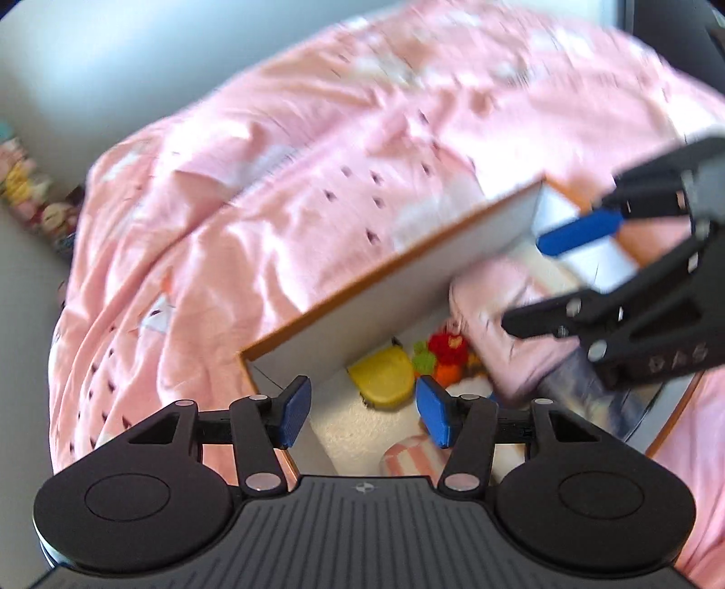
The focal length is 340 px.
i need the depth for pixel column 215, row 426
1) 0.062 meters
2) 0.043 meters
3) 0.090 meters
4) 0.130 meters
3)
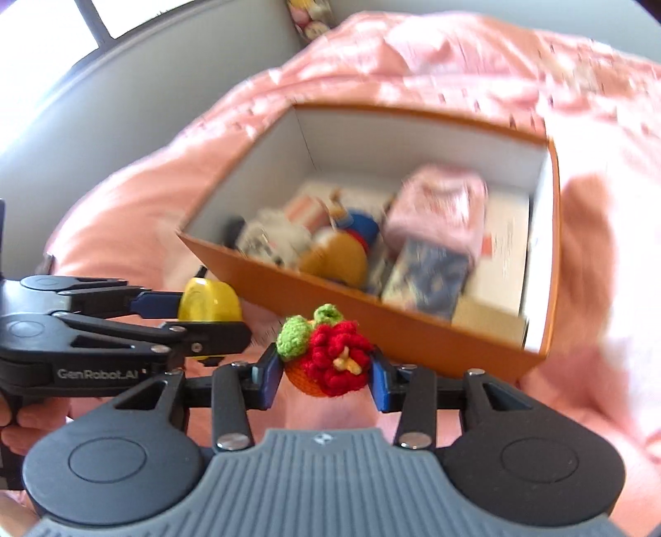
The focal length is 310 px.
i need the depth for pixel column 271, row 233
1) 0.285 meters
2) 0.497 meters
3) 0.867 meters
1)
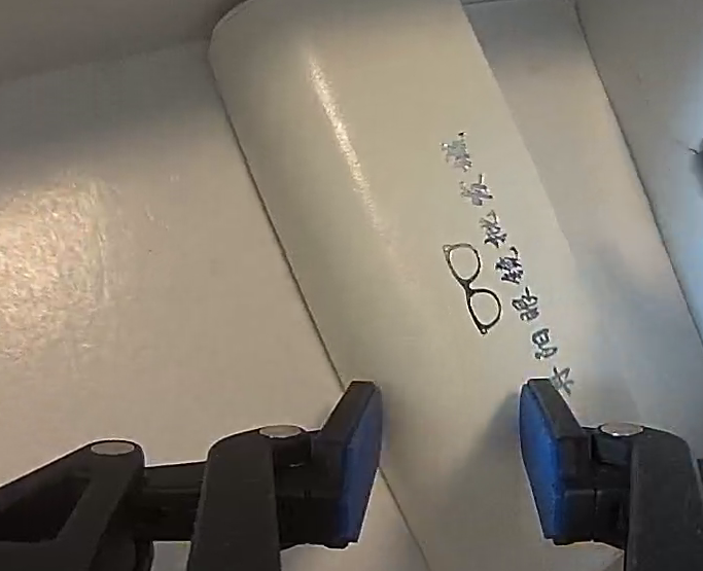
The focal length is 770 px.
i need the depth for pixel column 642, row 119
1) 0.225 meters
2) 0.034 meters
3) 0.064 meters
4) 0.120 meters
1)
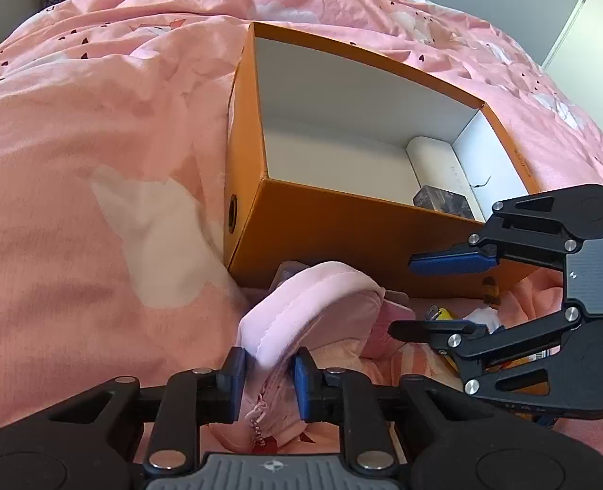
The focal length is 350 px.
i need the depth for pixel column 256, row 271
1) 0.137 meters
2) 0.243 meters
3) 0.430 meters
2)
